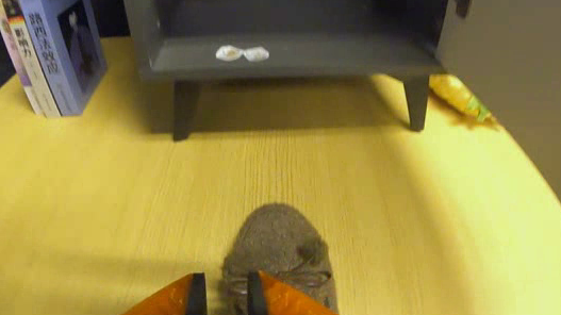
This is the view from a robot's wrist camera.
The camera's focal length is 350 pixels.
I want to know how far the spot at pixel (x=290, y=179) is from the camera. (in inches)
around 15.4 inches
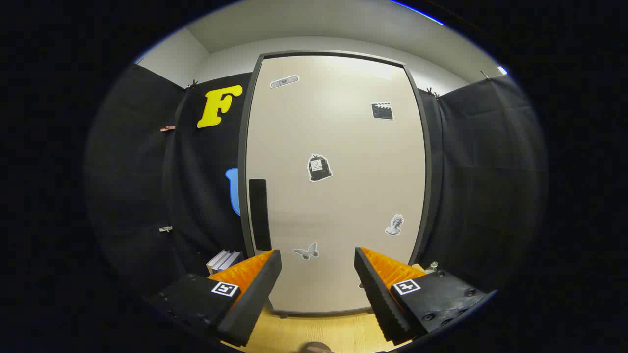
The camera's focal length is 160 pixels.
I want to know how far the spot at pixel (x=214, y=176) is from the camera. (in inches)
around 30.0 inches
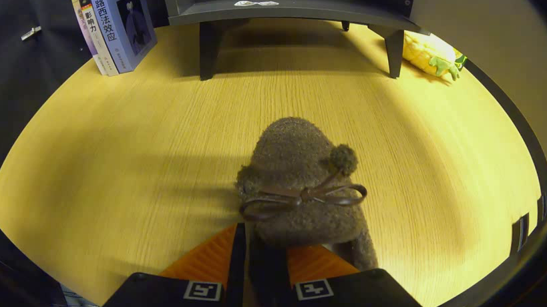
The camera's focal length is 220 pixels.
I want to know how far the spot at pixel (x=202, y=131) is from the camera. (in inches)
around 9.6 inches
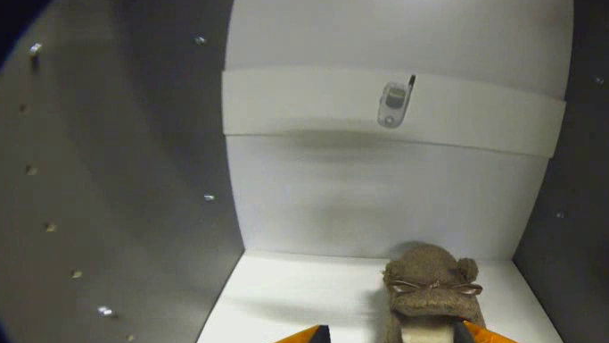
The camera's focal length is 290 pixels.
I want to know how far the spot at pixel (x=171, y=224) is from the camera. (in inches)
around 8.3 inches
